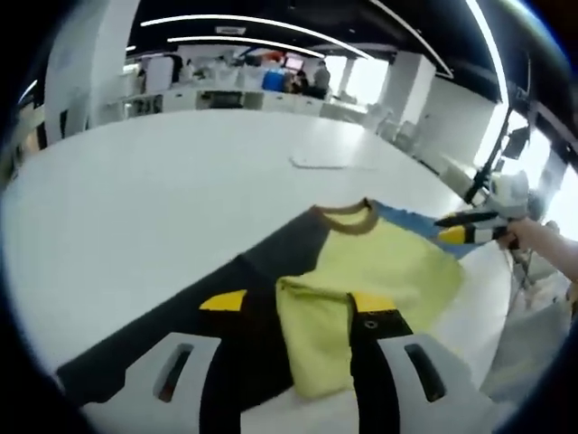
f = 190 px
farther from lens, the spot at <385, 221> or the spot at <321, 307>:
The spot at <385, 221>
the spot at <221, 301>–the spot at <361, 182> distance:
16.6 inches
the spot at <422, 147> farther than the spot at <221, 301> by:
153.0 inches
Euclidean the spot at <340, 214>–the spot at <385, 221>:
3.7 inches
